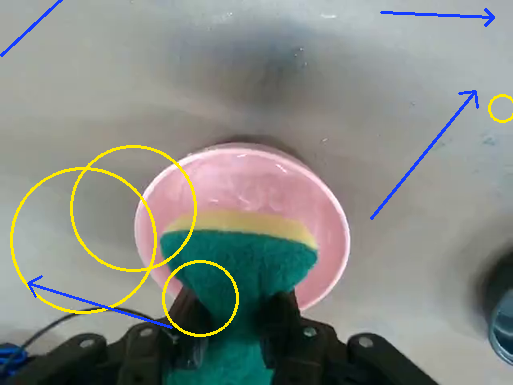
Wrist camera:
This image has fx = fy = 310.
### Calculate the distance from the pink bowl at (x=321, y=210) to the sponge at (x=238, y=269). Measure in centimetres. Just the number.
10.1

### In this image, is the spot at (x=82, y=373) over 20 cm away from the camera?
No

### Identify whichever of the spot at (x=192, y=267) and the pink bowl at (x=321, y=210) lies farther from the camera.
pink bowl at (x=321, y=210)

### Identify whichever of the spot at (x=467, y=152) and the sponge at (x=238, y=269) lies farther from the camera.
spot at (x=467, y=152)

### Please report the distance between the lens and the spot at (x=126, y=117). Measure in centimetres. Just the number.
21.3

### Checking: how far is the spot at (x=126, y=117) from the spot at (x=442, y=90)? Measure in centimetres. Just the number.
20.8

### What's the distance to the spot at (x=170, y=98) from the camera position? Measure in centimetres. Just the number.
20.5

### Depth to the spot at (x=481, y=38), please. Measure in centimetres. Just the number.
17.7

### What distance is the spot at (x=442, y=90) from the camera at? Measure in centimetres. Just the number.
19.3

